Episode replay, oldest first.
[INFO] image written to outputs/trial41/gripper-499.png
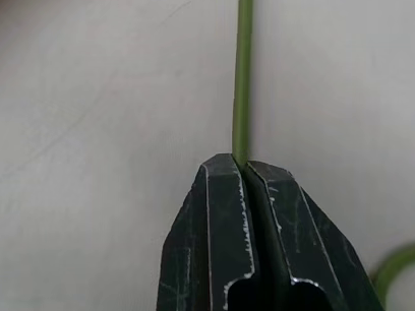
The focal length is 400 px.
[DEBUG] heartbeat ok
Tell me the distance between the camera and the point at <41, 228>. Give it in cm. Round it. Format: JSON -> {"answer_cm": 10}
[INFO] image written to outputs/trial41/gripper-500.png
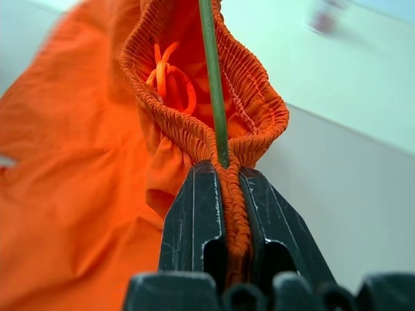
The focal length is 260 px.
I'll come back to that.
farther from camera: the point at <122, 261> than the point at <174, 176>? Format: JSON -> {"answer": true}
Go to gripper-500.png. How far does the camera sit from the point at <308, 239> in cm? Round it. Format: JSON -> {"answer_cm": 6}
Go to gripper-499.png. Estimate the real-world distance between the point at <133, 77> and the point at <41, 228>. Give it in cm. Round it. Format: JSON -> {"answer_cm": 5}
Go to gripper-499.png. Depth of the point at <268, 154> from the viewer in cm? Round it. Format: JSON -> {"answer_cm": 11}
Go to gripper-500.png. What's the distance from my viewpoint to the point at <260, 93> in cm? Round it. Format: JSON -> {"answer_cm": 12}
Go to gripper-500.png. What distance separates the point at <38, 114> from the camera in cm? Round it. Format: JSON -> {"answer_cm": 27}
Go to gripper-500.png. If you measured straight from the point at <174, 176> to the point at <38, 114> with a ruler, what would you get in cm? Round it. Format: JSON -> {"answer_cm": 22}
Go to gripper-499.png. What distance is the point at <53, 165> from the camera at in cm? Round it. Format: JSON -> {"answer_cm": 11}
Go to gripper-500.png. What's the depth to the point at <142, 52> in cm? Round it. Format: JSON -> {"answer_cm": 15}
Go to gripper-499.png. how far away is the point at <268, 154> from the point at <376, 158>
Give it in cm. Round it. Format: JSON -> {"answer_cm": 3}
